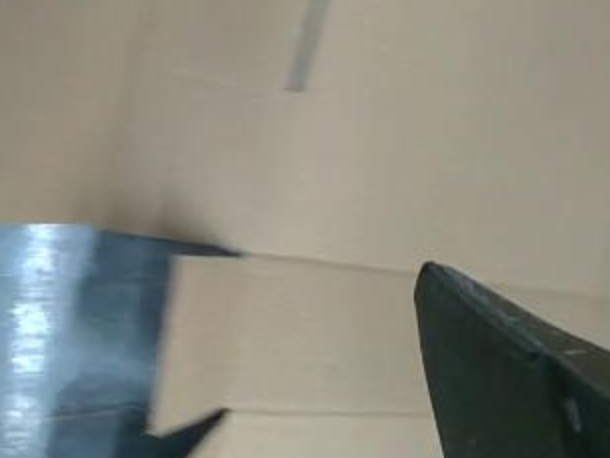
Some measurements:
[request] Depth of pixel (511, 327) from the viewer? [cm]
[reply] Seen from the camera, pixel (511, 327) lies at a depth of 12.1 cm.
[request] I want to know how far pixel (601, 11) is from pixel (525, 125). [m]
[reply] Between pixel (601, 11) and pixel (525, 125), the distance is 0.061 m.
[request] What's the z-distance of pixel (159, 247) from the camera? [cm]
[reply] Relative to the camera, pixel (159, 247) sits at a depth of 27.0 cm.
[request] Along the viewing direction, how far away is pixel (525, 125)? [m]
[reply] Pixel (525, 125) is at a depth of 0.350 m.
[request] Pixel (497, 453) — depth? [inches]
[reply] Seen from the camera, pixel (497, 453) lies at a depth of 4.6 in.
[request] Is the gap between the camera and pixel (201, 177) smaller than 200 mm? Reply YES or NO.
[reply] NO
